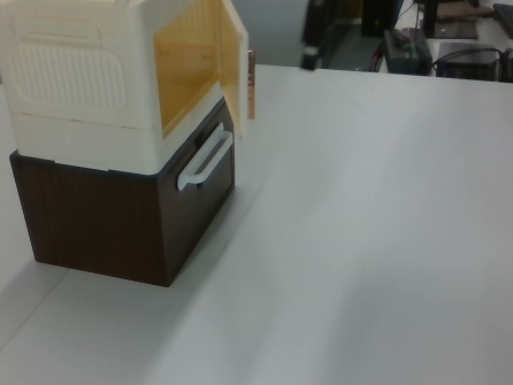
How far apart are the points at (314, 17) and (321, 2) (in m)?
0.020
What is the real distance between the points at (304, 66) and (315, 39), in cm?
5.1
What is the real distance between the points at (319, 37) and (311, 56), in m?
0.042
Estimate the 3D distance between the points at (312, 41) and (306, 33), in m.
0.014
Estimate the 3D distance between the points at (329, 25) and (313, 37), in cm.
3.0
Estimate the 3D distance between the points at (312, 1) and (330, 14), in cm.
4.9
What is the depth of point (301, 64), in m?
0.988
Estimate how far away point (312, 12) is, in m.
0.909
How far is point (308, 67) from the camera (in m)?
0.981
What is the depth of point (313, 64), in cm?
98.2
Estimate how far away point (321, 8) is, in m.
0.902
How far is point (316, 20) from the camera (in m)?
0.920
